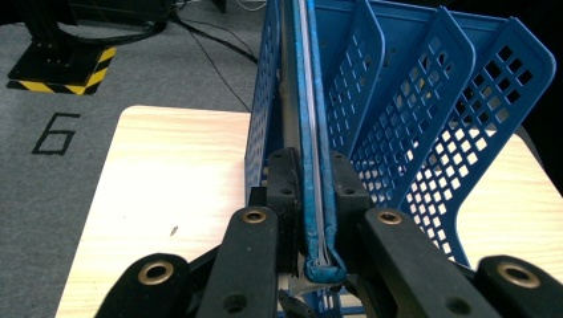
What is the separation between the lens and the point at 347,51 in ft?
0.95

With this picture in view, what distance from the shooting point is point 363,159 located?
0.42 m

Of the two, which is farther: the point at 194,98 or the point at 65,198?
the point at 194,98

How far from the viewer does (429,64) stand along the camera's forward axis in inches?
12.58

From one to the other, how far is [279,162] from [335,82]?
24.1 cm

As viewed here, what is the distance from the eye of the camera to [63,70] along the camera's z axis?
1.26 meters

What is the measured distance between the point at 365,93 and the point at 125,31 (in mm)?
1666

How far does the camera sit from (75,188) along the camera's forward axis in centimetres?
101.0

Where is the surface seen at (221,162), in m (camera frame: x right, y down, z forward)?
(-0.094, 0.005, 0.453)

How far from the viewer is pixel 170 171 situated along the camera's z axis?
16.91 inches

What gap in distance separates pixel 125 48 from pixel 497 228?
1644 mm

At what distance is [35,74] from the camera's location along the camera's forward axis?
1220 mm

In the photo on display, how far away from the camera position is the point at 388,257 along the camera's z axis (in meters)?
0.06

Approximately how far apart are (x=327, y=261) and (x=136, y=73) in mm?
1530

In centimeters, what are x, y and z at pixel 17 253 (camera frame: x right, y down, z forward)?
(-80.5, 29.1, 87.6)

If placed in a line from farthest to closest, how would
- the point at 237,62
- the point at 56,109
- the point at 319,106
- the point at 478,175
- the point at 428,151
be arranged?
the point at 237,62 → the point at 56,109 → the point at 478,175 → the point at 428,151 → the point at 319,106

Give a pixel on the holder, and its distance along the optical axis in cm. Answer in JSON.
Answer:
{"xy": [424, 100], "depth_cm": 29.6}
